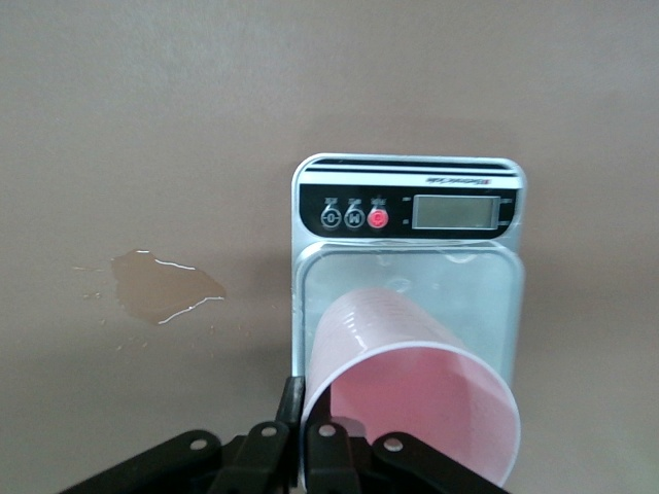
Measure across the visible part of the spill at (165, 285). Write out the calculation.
Real size: about 4.7 cm
Edge pixels: (152, 325), (174, 262)
Size in the image = sqrt((174 - 152)^2 + (325 - 262)^2) = 67 px
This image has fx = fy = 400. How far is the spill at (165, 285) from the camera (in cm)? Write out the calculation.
Distance from the camera = focal length * real size / size in the image = 400 * 4.7 / 67 = 28.1 cm
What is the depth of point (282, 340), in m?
0.283
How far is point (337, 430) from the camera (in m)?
0.119
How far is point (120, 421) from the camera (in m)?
0.286
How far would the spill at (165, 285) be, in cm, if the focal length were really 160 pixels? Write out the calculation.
Distance from the camera = focal length * real size / size in the image = 160 * 4.7 / 67 = 11.2 cm
